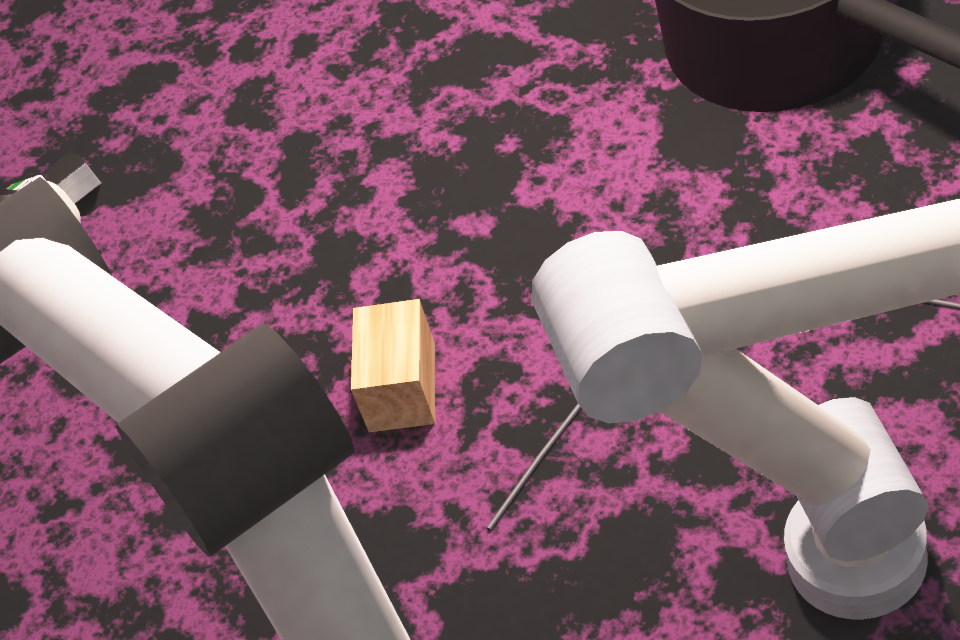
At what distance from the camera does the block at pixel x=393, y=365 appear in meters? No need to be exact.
The block at pixel x=393, y=365 sits about 1.3 m away.
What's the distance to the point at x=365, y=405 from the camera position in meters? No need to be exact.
1.3 m from the camera.
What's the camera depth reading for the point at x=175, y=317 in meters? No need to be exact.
Roughly 1.4 m.
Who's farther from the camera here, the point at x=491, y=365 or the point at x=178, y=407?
Probably the point at x=491, y=365.
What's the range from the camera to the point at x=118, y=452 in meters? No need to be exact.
Its depth is about 1.4 m.
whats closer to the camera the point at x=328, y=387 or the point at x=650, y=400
The point at x=650, y=400 is the nearer one.
